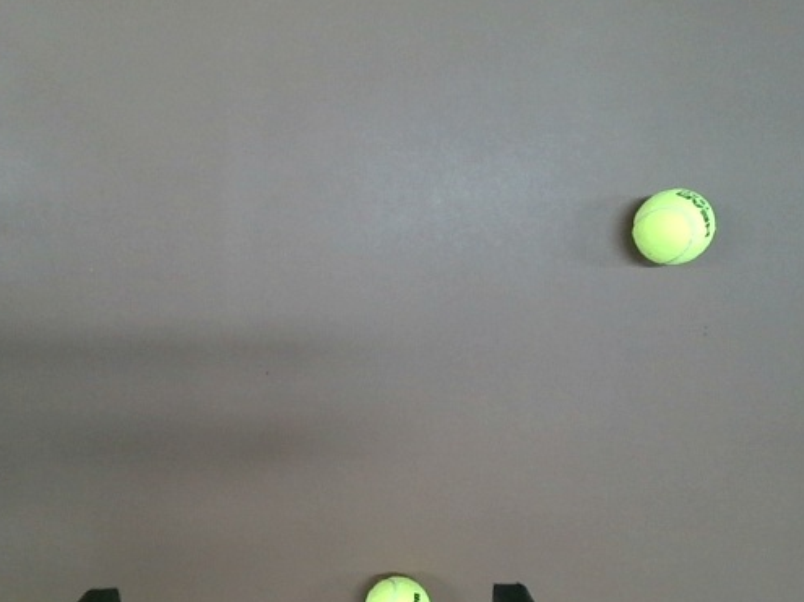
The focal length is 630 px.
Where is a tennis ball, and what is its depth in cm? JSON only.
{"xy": [676, 226], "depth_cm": 54.5}
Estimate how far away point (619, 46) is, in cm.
56.6
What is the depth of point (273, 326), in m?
0.622
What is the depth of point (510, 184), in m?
0.592
